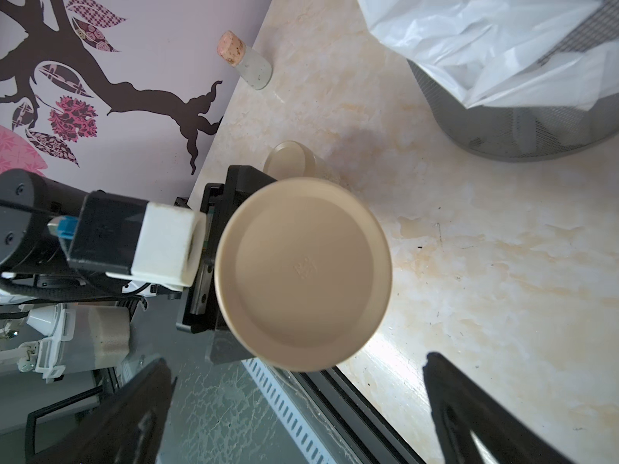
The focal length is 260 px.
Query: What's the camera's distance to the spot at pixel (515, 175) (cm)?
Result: 31.2 centimeters.
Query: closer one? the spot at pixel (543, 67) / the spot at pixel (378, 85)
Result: The spot at pixel (543, 67).
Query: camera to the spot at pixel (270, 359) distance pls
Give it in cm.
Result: 10.5 centimeters.
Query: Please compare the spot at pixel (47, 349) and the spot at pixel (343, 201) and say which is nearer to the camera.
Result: The spot at pixel (343, 201).
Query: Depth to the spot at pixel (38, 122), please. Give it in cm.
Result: 47.7 centimeters.
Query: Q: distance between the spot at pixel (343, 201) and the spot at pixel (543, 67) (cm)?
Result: 11.8 centimeters.
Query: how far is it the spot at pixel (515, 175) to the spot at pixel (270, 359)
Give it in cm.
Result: 34.5 centimeters.
